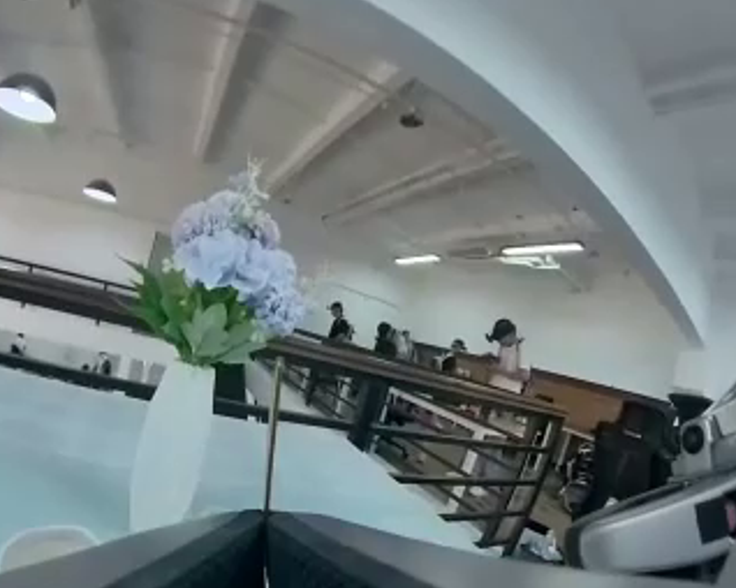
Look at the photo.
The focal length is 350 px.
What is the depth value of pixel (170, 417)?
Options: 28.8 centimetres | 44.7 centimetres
28.8 centimetres
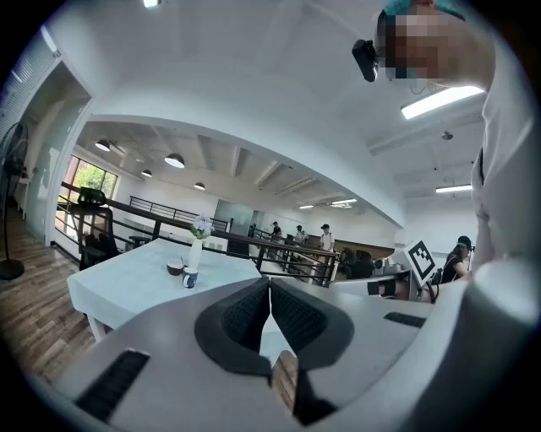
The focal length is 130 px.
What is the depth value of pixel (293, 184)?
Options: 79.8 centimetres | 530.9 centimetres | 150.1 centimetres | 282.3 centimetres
530.9 centimetres
